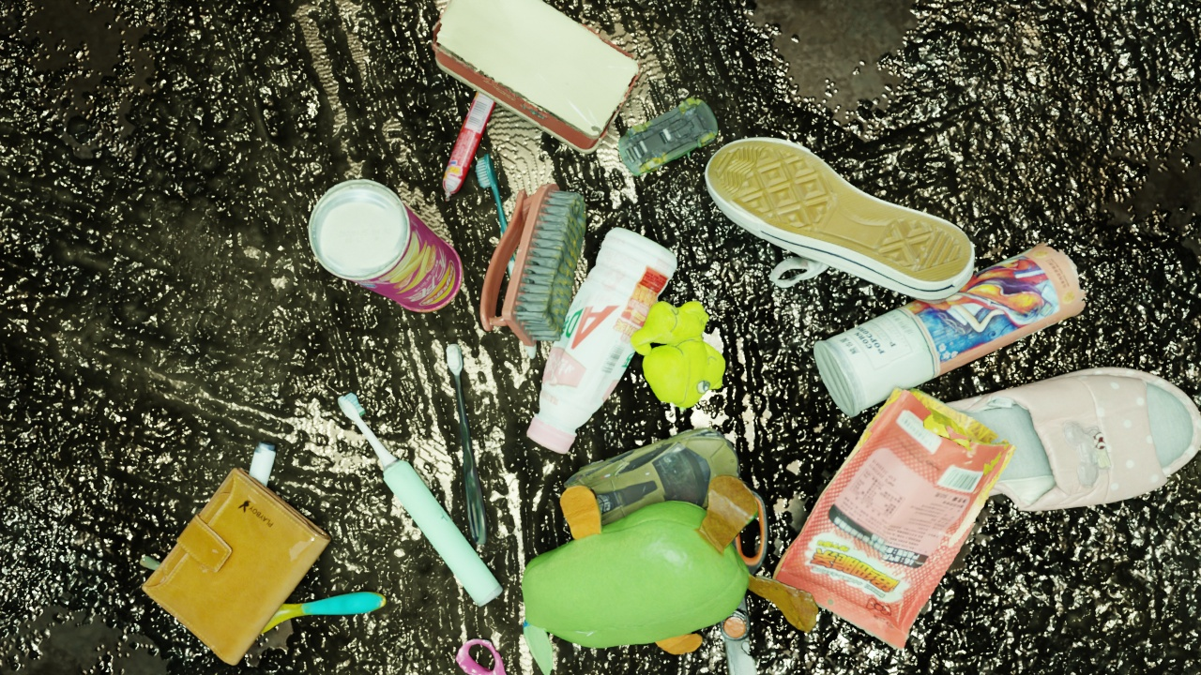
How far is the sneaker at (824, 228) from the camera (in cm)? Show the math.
Opposite edges: (707, 162), (958, 290)
Real size across the line of sight ≈ 24.2 cm
Apparent size = sqrt((958 - 707)^2 + (290 - 162)^2) = 282 px
Focal length ≈ 860 px
Depth = focal length * real size / apparent size = 860 * 24.2 / 282 = 73.8 cm
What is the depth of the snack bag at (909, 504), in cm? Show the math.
Opposite edges: (956, 410), (836, 615)
Real size across the line of sight ≈ 19.8 cm
Apparent size = sqrt((956 - 836)^2 + (615 - 410)^2) = 238 px
Depth = focal length * real size / apparent size = 860 * 19.8 / 238 = 71.5 cm
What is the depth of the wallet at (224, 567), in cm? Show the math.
Opposite edges: (286, 502), (189, 630)
Real size across the line of sight ≈ 13.8 cm
Apparent size = sqrt((286 - 189)^2 + (630 - 502)^2) = 161 px
Depth = focal length * real size / apparent size = 860 * 13.8 / 161 = 73.7 cm
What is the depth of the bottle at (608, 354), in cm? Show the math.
Opposite edges: (647, 237), (543, 446)
Real size across the line of sight ≈ 20.3 cm
Apparent size = sqrt((647 - 543)^2 + (446 - 237)^2) = 233 px
Depth = focal length * real size / apparent size = 860 * 20.3 / 233 = 74.9 cm
